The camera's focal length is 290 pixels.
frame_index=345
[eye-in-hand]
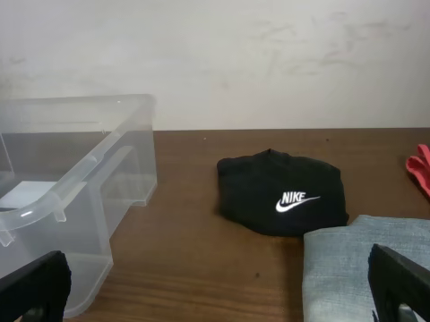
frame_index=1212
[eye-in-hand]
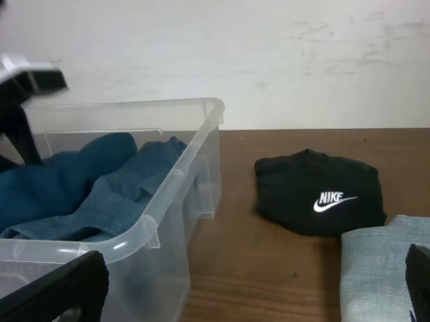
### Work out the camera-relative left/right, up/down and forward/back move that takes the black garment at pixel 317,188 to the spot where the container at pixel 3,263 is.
23.5 centimetres left, 2.6 centimetres down, 19.6 centimetres back

